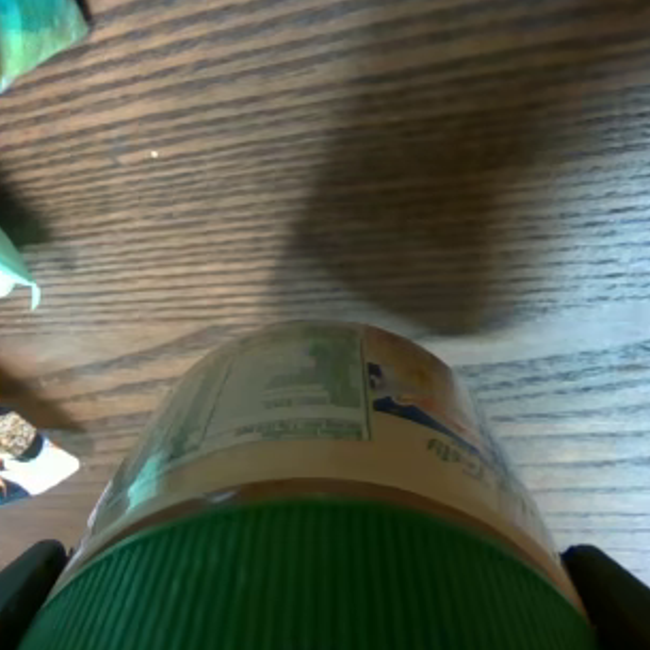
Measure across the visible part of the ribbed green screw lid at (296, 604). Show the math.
True span: about 5.4 cm
Edge pixels: (47, 604), (567, 604)
Span in the image = 567 - 47 = 520 px
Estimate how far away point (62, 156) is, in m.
0.153
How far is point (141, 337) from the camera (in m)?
0.186
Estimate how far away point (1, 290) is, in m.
0.170
